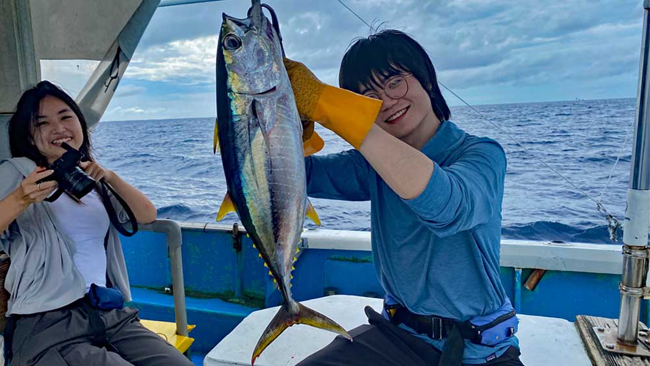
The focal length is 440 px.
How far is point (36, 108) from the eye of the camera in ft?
7.63

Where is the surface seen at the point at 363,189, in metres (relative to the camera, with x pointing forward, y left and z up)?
(2.02, -0.18, -0.03)

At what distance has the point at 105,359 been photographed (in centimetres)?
195

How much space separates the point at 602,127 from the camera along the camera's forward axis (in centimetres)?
2050

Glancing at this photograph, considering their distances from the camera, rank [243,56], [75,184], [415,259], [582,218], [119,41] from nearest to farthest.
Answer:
[243,56] → [415,259] → [75,184] → [119,41] → [582,218]

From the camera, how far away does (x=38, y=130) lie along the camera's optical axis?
2328 millimetres

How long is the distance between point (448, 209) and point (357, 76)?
0.74 meters

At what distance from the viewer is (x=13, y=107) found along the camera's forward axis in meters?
2.93

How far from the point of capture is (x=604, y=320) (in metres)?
2.32

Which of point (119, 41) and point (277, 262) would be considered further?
point (119, 41)

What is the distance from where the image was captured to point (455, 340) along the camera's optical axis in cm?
160

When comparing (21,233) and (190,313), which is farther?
(190,313)

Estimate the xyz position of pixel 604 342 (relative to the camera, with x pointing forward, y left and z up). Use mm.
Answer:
(2096, -1324, -753)

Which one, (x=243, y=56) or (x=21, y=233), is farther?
(x=21, y=233)

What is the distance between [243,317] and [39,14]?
2615 mm

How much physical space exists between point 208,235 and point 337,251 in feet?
3.95

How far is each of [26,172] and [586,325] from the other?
296 centimetres

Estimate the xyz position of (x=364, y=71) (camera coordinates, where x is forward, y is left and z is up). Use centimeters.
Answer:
(172, -15, 43)

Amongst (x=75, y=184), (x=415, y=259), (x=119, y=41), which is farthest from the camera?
(x=119, y=41)

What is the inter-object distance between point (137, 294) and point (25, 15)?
2.39 meters

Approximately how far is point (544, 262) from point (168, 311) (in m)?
2.97

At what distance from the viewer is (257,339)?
215 cm

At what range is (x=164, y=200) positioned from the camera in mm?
9766
